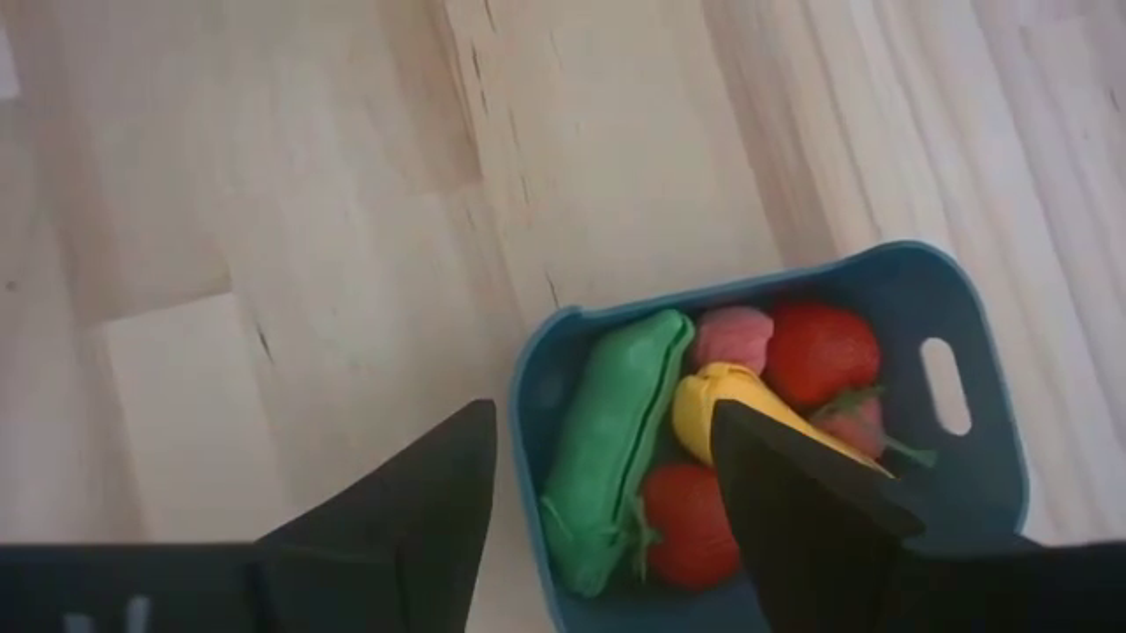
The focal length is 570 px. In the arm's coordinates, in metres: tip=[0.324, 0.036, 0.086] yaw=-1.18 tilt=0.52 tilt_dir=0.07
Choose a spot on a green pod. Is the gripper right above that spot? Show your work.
Green pod: pixel (606, 447)
Going straight down, the gripper lands at: (541, 408)
Gap right in the picture ≈ 0.016 m
Gap up in the picture ≈ -0.011 m
Picture right, in the arm's axes = (cos(yaw), sin(yaw)) = (cos(-1.18), sin(-1.18)) = (0.381, -0.925)
Picture up, in the arm's axes = (-sin(yaw), cos(yaw)) = (0.925, 0.381)
Move = gap right * picture right + gap up * picture up = 0.016 * (0.381, -0.925) + (-0.011) * (0.925, 0.381) = (-0.004, -0.019) m
Goal = tip + move = (0.324, 0.036) + (-0.004, -0.019) = (0.320, 0.017) m
Length of the move = sqrt((-0.004)^2 + (-0.019)^2) = 0.019 m
Lined up (within 0.02 m)? 0.019 < 0.02, so yes
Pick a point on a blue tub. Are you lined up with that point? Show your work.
Blue tub: pixel (908, 361)
Going straight down, the gripper lands at: (541, 408)
Gap right in the picture ≈ 0.125 m
Gap up in the picture ≈ 0.017 m
Picture right, in the arm's axes = (cos(yaw), sin(yaw)) = (cos(-1.18), sin(-1.18)) = (0.381, -0.925)
Picture up, in the arm's axes = (-sin(yaw), cos(yaw)) = (0.925, 0.381)
Move = gap right * picture right + gap up * picture up = 0.125 * (0.381, -0.925) + 0.017 * (0.925, 0.381) = (0.063, -0.109) m
Goal = tip + move = (0.324, 0.036) + (0.063, -0.109) = (0.387, -0.073) m
Length of the move = sqrt(0.063^2 + (-0.109)^2) = 0.126 m
Lined up (within 0.02 m)? 0.126 >= 0.02, so no
